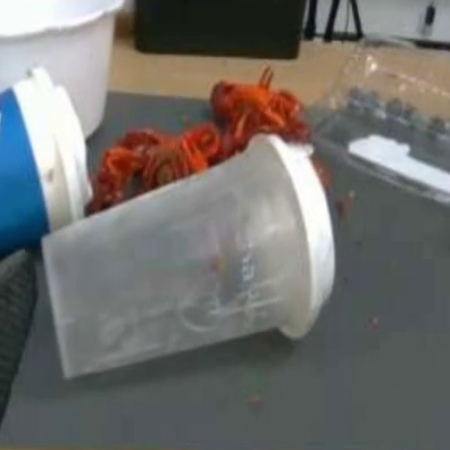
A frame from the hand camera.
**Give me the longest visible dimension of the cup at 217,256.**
Around 146 millimetres

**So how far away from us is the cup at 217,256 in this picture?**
Around 282 millimetres

